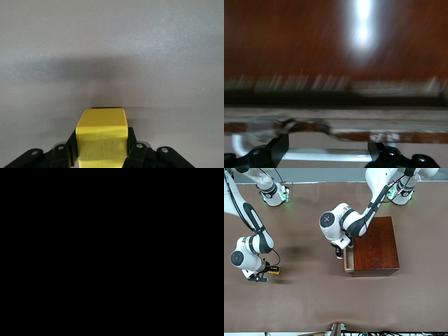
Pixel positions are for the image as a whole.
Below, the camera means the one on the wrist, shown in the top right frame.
Work out where to send the fingers, relative to themselves, to reach the handle bar seen at <329, 155>.
1mm to the right / 16mm down / 13mm back
